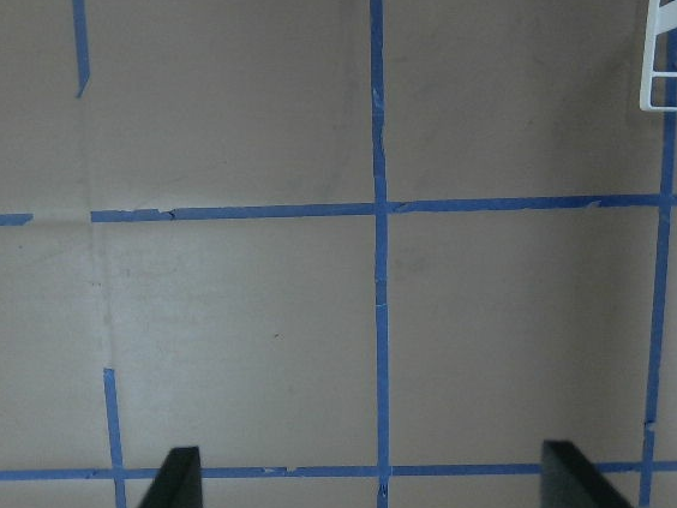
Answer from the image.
The camera's distance to pixel <171, 90> comes out to 462 millimetres.
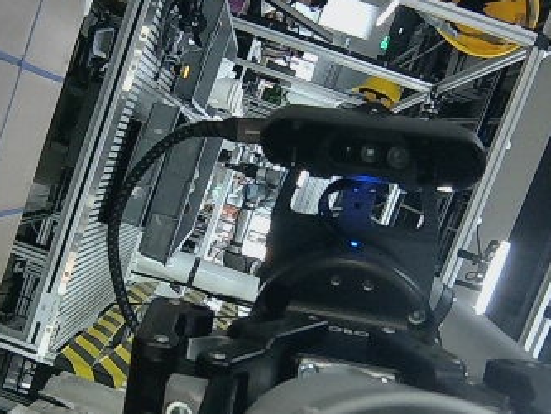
The camera's distance to pixel <95, 181> comes out to 1878 millimetres.
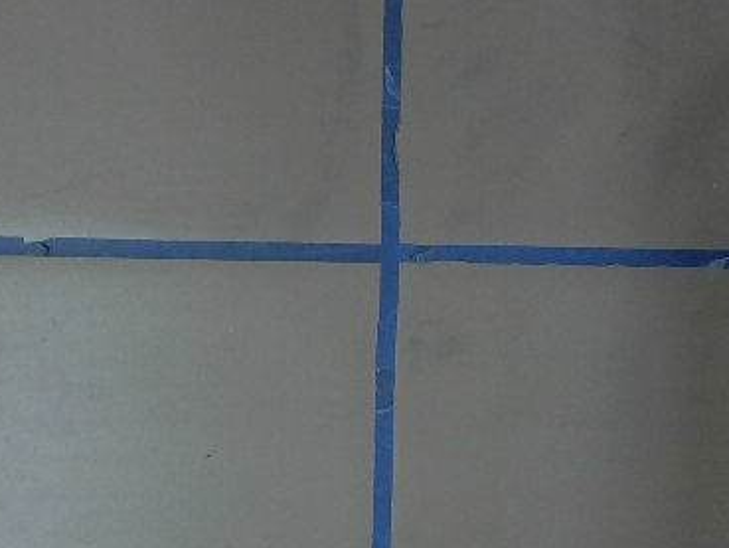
The camera's distance to pixel <115, 529> comes out to 488 millimetres.
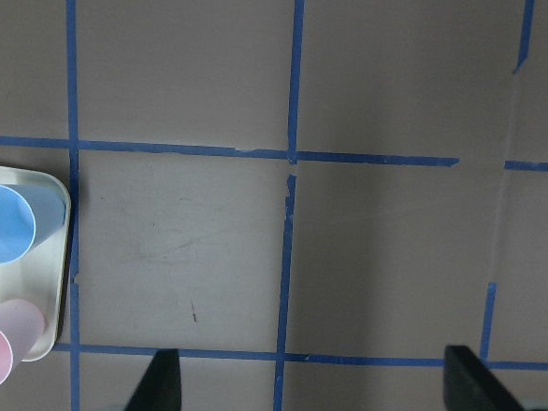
The camera's distance to pixel <285, 370> comes out to 517 millimetres.
